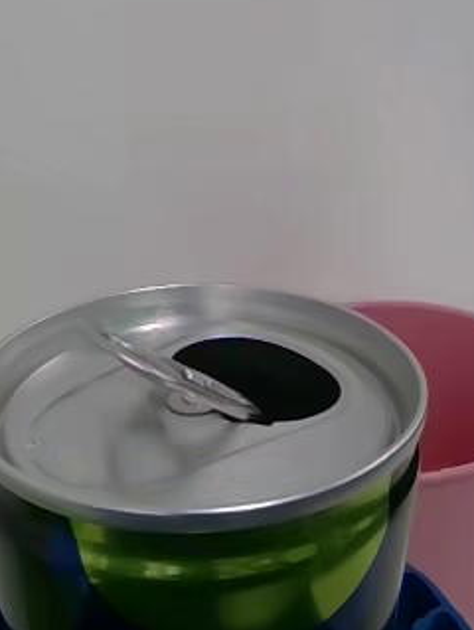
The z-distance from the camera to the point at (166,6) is 34cm.
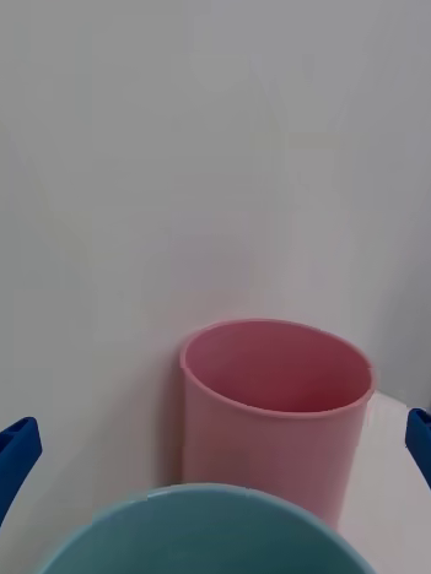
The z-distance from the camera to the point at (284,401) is 52cm.
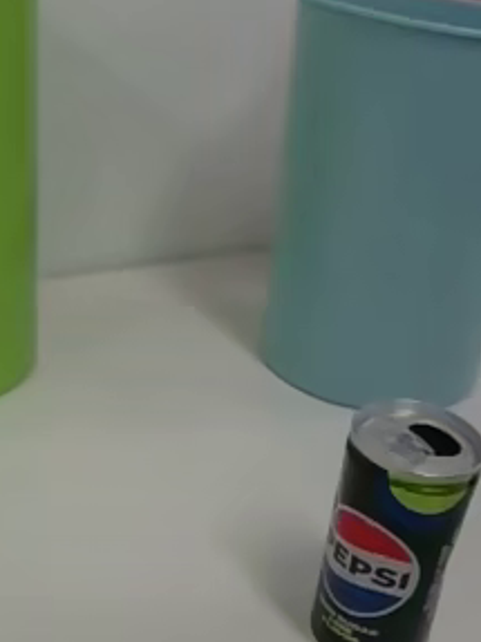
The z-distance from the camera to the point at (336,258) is 51cm.
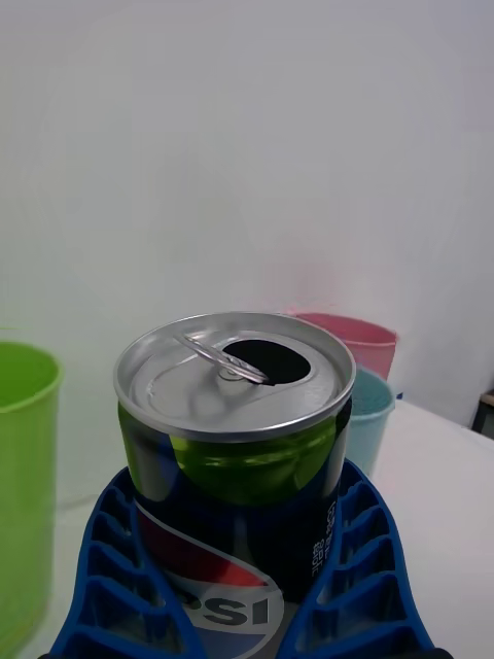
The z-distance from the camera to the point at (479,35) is 75cm.
